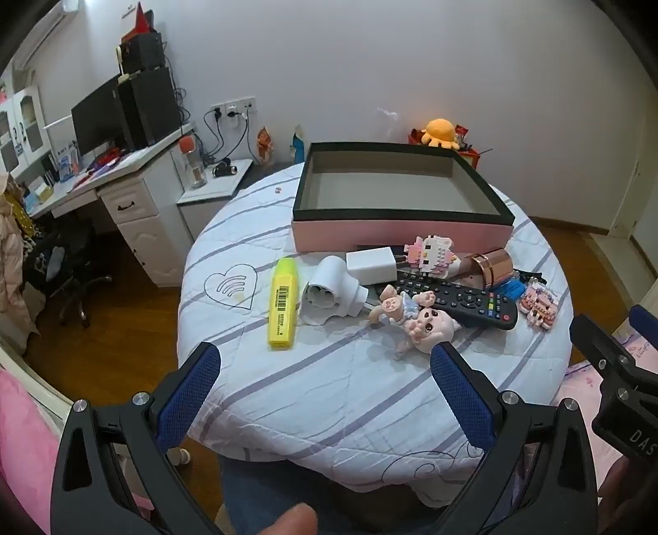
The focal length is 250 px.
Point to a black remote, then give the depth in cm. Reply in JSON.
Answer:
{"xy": [460, 300], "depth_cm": 21.4}

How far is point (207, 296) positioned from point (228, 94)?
1.21 meters

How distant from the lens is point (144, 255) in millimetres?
1042

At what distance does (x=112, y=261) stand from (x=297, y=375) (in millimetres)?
1990

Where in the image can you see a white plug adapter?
[329, 294]

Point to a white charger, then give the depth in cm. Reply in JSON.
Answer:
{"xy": [372, 265], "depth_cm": 24.5}

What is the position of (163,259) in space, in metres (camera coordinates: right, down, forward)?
(-0.784, -0.057, 1.069)

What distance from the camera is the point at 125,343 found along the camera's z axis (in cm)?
98.6

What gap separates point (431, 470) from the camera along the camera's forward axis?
0.14 meters

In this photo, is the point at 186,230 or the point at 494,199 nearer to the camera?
the point at 494,199

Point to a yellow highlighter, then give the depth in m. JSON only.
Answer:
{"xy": [283, 302], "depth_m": 0.239}

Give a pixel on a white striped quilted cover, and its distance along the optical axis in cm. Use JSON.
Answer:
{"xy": [329, 395], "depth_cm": 18.5}

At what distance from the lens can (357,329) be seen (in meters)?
0.23

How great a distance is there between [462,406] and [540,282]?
276 mm

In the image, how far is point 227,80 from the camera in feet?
3.03

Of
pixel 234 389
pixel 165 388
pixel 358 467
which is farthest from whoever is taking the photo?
pixel 234 389

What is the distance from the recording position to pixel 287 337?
215 mm

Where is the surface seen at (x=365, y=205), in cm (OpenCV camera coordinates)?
(6.3, -9.7, 36.3)

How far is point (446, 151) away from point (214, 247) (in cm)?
43.7

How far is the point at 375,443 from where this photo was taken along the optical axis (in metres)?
0.16

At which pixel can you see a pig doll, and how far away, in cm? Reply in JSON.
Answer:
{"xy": [415, 321], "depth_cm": 18.8}

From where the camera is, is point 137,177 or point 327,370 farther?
point 137,177

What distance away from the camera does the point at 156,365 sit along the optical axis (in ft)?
2.99
